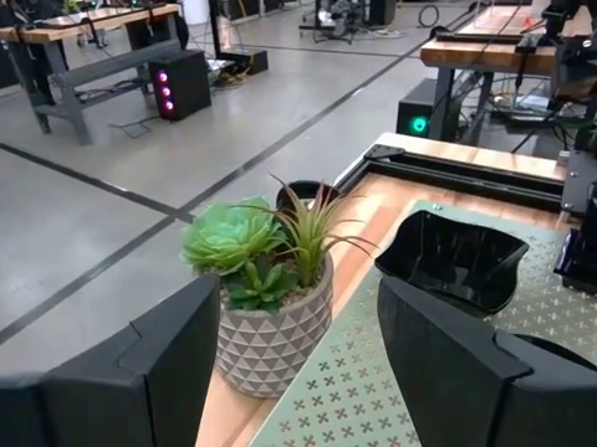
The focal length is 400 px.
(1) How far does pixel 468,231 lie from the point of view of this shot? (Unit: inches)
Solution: 12.9 inches
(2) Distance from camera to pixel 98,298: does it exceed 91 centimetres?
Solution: yes
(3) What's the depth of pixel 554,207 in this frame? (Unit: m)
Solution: 0.633 metres
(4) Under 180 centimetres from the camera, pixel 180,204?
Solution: no
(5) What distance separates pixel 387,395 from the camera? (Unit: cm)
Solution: 24.9 centimetres
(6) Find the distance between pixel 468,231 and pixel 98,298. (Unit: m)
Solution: 1.727 metres
